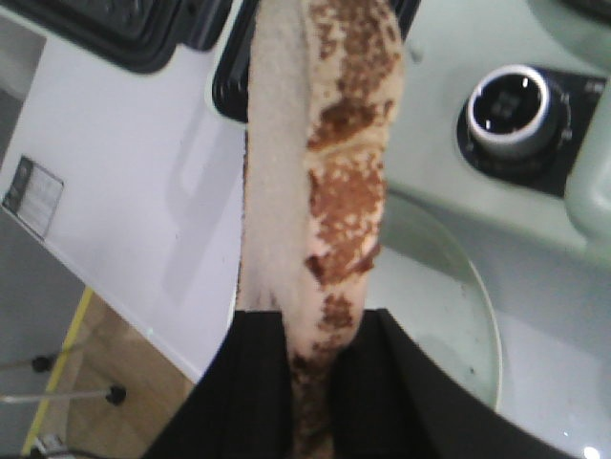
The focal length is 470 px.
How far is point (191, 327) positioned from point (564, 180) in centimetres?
29.6

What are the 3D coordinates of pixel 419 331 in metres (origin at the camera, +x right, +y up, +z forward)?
(0.067, -0.065, 0.272)

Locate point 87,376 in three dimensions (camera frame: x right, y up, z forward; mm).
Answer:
(-791, -579, 1742)

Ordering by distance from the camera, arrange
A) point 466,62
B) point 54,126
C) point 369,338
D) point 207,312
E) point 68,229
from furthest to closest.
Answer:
point 54,126, point 68,229, point 207,312, point 466,62, point 369,338

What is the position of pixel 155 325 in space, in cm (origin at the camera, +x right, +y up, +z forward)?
(-12.9, -9.3, 41.2)

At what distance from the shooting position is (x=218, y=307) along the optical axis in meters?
0.38

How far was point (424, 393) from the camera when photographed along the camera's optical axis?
78 millimetres

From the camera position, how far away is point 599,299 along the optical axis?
0.23 meters

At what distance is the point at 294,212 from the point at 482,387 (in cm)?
20.2

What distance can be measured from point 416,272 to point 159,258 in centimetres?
24.5

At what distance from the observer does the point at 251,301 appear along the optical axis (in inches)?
5.50

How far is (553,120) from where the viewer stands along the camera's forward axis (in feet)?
0.64

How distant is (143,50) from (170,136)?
0.13m

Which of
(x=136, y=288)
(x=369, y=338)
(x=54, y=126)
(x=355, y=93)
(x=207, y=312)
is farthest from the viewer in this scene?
(x=54, y=126)

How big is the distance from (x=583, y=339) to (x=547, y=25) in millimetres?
149

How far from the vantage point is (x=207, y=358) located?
370mm

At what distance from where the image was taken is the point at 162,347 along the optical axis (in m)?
0.40

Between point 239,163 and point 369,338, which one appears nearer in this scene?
point 369,338

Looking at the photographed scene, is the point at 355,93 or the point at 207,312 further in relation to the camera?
the point at 207,312

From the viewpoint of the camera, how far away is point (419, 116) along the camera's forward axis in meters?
0.24

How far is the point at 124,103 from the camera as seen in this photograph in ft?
1.64

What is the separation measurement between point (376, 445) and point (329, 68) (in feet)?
0.20
